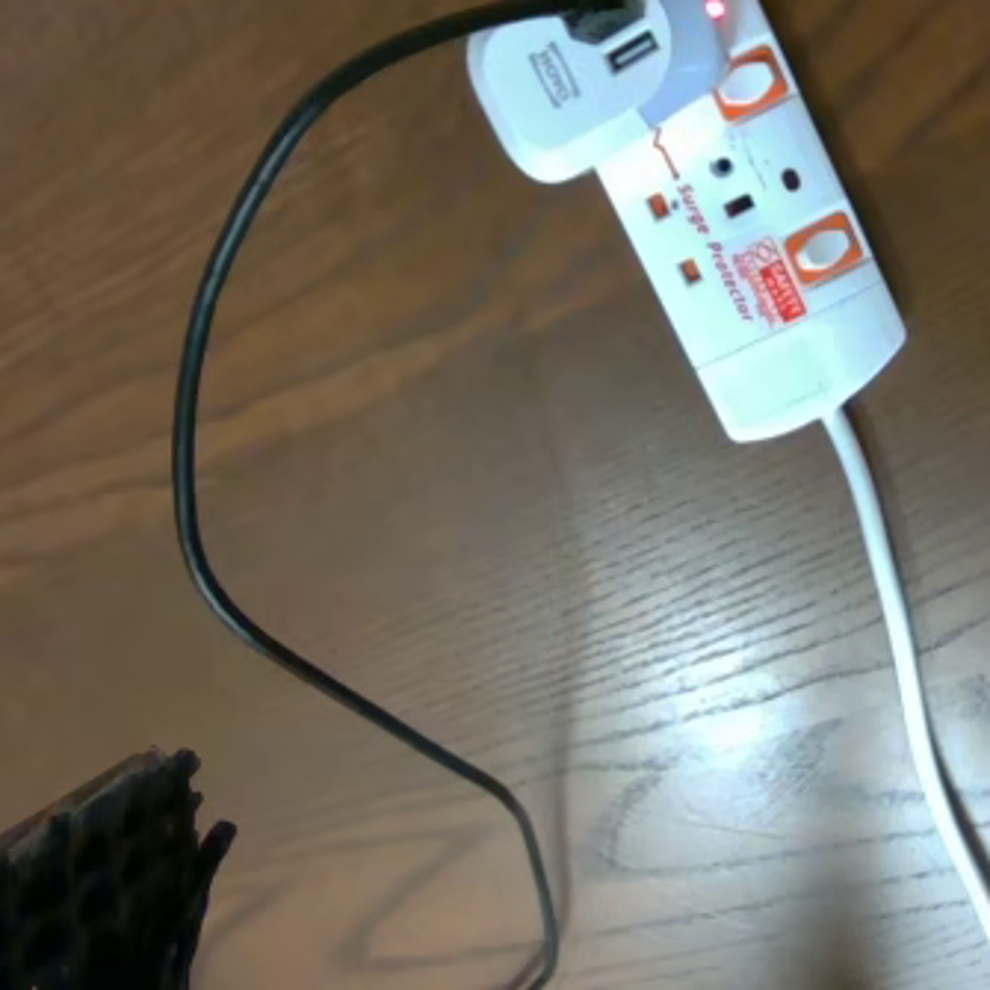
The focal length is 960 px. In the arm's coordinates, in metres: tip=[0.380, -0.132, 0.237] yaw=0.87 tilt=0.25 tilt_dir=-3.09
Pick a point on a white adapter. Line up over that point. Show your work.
White adapter: pixel (565, 84)
Where the gripper would land: (761, 397)
Error right in the image: about -0.053 m
Error up in the image: about 0.091 m
Image right, in the arm's axes = (cos(yaw), sin(yaw)) = (cos(0.87), sin(0.87)) = (0.645, 0.764)
Image up, in the arm's axes = (-sin(yaw), cos(yaw)) = (-0.764, 0.645)
Move = error right * image right + error up * image up = -0.053 * (0.645, 0.764) + 0.091 * (-0.764, 0.645) = (-0.104, 0.018) m
Target = tip + move = (0.380, -0.132) + (-0.104, 0.018) = (0.276, -0.114) m
Length of the move = sqrt((-0.104)^2 + 0.018^2) = 0.106 m
Lined up before the move (within 0.02 m)? 0.106 >= 0.02, so no
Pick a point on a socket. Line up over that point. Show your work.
Socket: pixel (737, 208)
Where the gripper would land: (761, 397)
Error right in the image: about -0.009 m
Error up in the image: about 0.059 m
Image right, in the arm's axes = (cos(yaw), sin(yaw)) = (cos(0.87), sin(0.87)) = (0.645, 0.764)
Image up, in the arm's axes = (-sin(yaw), cos(yaw)) = (-0.764, 0.645)
Move = error right * image right + error up * image up = -0.009 * (0.645, 0.764) + 0.059 * (-0.764, 0.645) = (-0.051, 0.031) m
Target = tip + move = (0.380, -0.132) + (-0.051, 0.031) = (0.329, -0.101) m
Length of the move = sqrt((-0.051)^2 + 0.031^2) = 0.060 m
Lined up before the move (within 0.02 m)? 0.060 >= 0.02, so no
